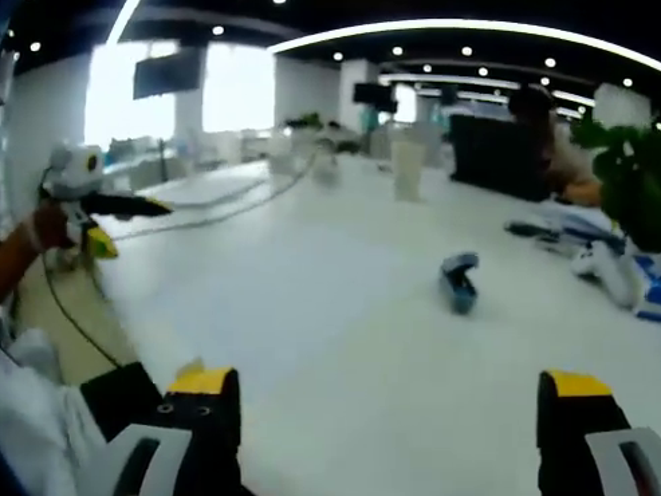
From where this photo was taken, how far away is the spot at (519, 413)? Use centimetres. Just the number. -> 14.2
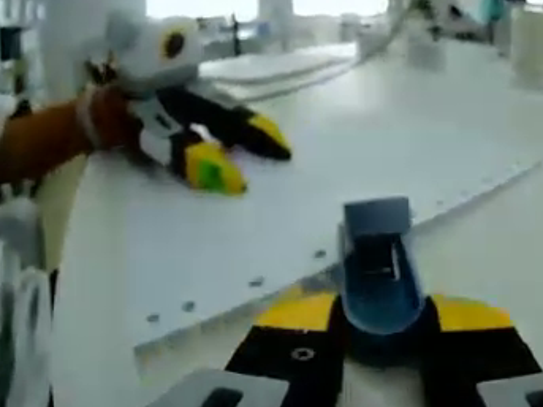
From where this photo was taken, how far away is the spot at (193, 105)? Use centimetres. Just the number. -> 29.9
